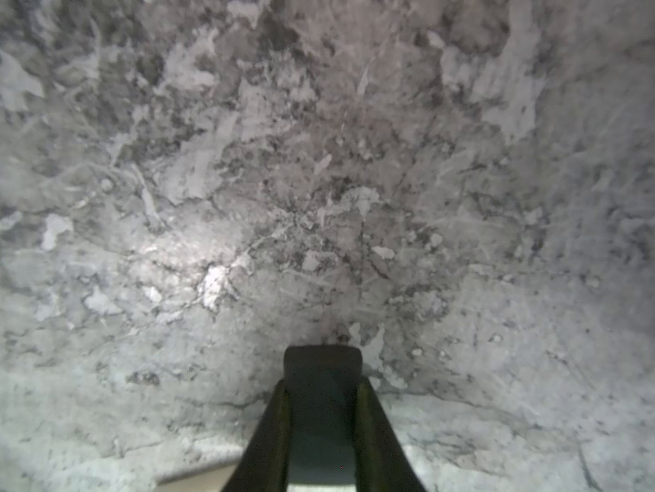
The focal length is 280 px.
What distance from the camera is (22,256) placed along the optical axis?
0.269ft

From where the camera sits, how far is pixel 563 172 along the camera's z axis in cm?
8.5

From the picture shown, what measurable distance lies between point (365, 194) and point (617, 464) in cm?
14.6

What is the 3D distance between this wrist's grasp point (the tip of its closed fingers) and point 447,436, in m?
0.051

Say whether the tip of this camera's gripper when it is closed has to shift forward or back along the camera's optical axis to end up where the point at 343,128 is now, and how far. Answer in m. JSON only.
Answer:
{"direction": "back", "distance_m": 0.018}

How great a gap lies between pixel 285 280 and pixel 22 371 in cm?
9.3

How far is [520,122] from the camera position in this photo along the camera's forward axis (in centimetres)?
8.0

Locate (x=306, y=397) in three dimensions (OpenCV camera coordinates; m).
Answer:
(-0.007, 0.043, 0.085)

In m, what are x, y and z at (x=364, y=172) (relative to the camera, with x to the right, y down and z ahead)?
(0.011, -0.020, 0.081)

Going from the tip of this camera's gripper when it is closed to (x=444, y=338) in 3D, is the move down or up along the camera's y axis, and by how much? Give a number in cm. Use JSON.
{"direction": "up", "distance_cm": 1.9}

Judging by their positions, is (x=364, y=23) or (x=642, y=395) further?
(x=642, y=395)

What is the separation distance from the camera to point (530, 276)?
9.3 cm

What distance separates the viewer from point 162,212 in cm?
8.1

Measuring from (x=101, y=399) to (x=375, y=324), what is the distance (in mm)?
97

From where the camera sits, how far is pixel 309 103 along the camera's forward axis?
7.6cm

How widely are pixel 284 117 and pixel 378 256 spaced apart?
48 millimetres

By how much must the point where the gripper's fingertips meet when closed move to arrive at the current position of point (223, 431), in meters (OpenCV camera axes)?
(-0.037, 0.014, 0.005)

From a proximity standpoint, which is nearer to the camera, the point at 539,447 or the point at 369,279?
the point at 369,279

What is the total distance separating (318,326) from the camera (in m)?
0.093

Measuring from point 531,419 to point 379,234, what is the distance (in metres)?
0.091

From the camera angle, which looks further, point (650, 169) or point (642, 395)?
point (642, 395)

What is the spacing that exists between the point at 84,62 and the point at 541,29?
12.4cm

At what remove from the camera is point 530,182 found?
0.085m

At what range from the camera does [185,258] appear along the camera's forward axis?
8.5cm

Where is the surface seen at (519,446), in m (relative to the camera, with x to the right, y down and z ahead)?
(0.075, 0.072, 0.110)
